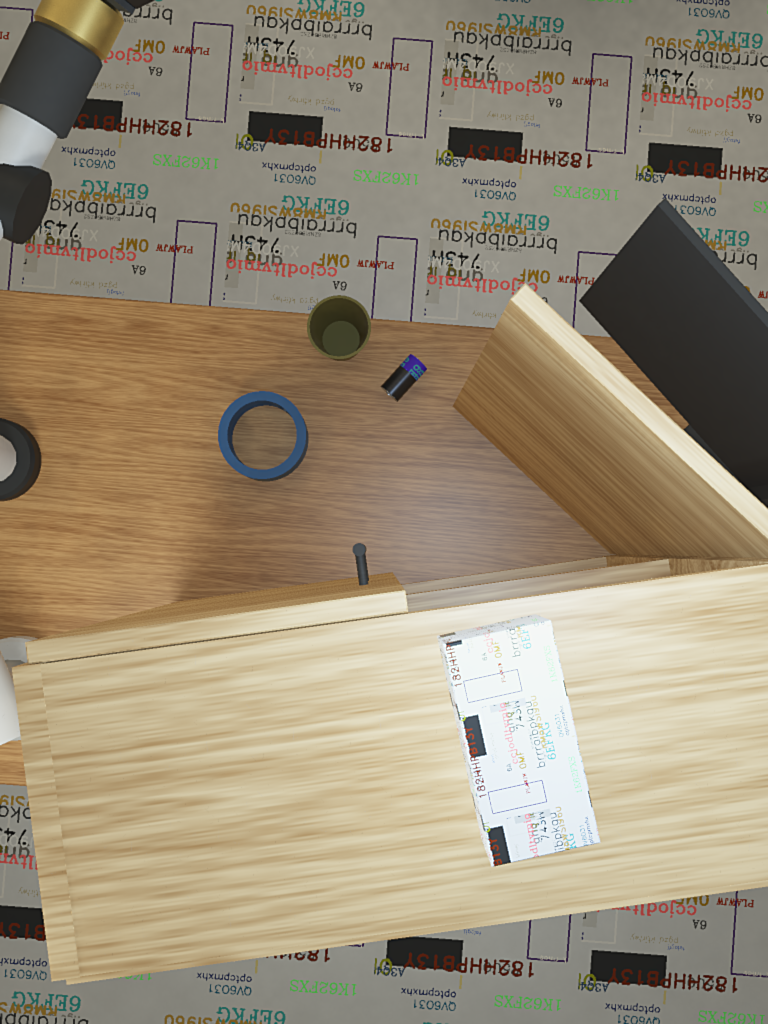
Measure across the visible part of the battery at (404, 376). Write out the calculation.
Actual size ≈ 5.2 cm
Edge pixels: (388, 395), (419, 360)
Apparent size = √((419 - 388)² + (395 - 360)²) = 47 px
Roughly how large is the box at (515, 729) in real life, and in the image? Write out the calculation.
Actual size ≈ 13.6 cm
Edge pixels: (492, 624), (544, 854)
Apparent size = √((544 - 492)² + (854 - 624)²) = 236 px
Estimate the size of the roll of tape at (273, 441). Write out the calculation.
Actual size ≈ 9.8 cm
Edge pixels: (223, 416), (304, 456)
Apparent size = √((304 - 223)² + (456 - 416)²) = 90 px
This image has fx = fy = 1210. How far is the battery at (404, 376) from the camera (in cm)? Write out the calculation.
Depth = focal length · actual size / apparent size = 1210 · 5.2 / 47 = 133.9 cm
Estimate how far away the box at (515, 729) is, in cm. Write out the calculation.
Depth = focal length · actual size / apparent size = 1210 · 13.6 / 236 = 69.7 cm
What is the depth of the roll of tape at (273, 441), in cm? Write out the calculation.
Depth = focal length · actual size / apparent size = 1210 · 9.8 / 90 = 131.8 cm
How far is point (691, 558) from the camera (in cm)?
100.2
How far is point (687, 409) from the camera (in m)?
1.261
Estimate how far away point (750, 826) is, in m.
0.771
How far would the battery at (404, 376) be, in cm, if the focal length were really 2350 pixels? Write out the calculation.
Depth = focal length · actual size / apparent size = 2350 · 5.2 / 47 = 260.0 cm
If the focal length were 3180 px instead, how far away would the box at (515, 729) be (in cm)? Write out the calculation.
Depth = focal length · actual size / apparent size = 3180 · 13.6 / 236 = 183.3 cm
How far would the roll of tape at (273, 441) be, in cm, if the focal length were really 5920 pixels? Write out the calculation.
Depth = focal length · actual size / apparent size = 5920 · 9.8 / 90 = 644.6 cm
